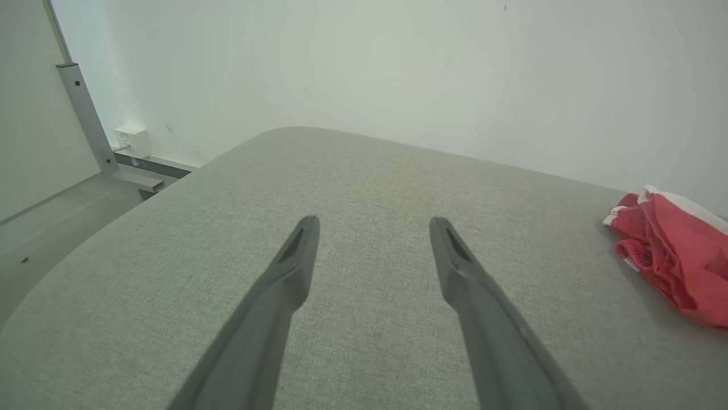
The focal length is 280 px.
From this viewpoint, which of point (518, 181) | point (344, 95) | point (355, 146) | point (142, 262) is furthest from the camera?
point (344, 95)

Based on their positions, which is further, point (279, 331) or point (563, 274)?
point (563, 274)

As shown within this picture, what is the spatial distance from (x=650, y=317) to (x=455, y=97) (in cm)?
53.0

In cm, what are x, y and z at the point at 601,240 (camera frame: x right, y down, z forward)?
(26.8, 2.6, 29.9)

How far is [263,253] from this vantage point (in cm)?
25.0

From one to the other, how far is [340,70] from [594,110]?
1.848 feet

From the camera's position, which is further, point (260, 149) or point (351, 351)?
point (260, 149)

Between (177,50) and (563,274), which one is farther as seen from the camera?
(177,50)

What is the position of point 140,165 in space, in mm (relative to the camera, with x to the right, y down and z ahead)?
(-767, -178, 910)

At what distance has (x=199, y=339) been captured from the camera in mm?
188

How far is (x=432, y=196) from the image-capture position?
336mm

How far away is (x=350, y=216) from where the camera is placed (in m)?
0.296

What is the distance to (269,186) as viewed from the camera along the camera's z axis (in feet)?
1.097

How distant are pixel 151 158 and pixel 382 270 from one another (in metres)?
1.026

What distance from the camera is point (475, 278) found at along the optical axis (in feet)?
0.251

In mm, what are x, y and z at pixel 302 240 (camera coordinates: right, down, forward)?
(-21, 8, 93)

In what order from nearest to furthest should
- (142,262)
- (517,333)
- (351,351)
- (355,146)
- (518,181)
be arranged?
(517,333) → (351,351) → (142,262) → (518,181) → (355,146)

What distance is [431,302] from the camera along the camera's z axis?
225 mm

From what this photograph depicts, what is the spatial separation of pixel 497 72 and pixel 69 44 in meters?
1.220

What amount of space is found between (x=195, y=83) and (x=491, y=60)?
75.5 centimetres

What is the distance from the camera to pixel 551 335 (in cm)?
20.9

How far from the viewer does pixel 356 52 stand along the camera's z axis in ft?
2.000

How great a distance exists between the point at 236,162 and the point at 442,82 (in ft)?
1.541
